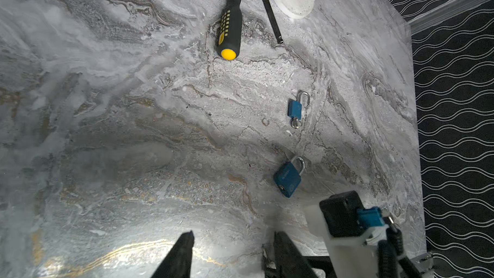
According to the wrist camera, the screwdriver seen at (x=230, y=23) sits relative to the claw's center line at 10.6 centimeters up.
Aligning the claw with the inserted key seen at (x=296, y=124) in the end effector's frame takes 10.4 centimeters right and 2.6 centimeters down.
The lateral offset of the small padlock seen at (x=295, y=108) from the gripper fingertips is 10.2 centimeters right.
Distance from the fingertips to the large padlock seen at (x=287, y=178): 18.9 centimeters.
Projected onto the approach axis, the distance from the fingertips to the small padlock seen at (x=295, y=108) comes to 22.3 centimeters.
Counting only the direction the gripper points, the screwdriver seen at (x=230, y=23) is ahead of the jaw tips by 19.8 centimeters.
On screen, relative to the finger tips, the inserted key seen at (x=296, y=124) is higher.
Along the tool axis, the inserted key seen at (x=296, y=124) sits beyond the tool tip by 21.6 centimeters.
